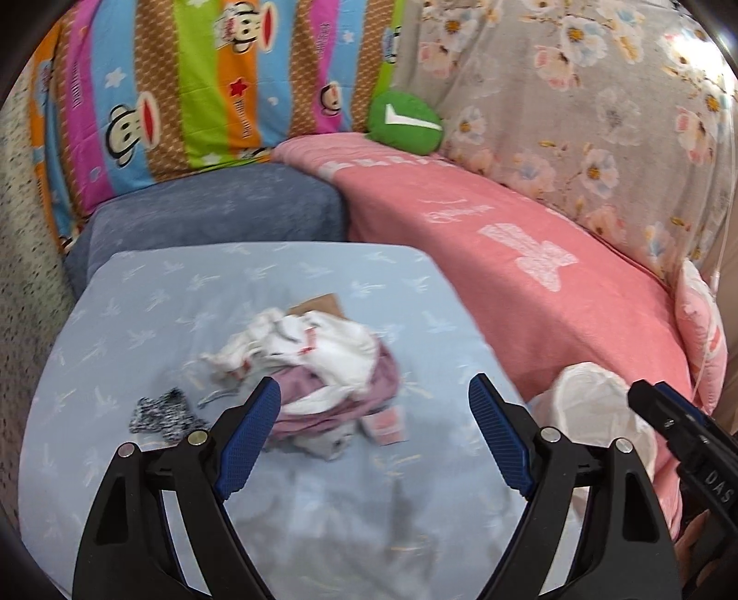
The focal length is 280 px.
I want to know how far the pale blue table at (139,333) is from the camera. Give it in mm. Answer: Around 279 mm
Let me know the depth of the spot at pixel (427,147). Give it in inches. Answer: Around 44.6 in
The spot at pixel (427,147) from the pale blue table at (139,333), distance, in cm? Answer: Around 125.7 cm
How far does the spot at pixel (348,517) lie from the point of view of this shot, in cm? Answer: Around 19.0 cm
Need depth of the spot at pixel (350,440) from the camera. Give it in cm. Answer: Around 24.9 cm
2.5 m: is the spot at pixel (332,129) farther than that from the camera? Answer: No
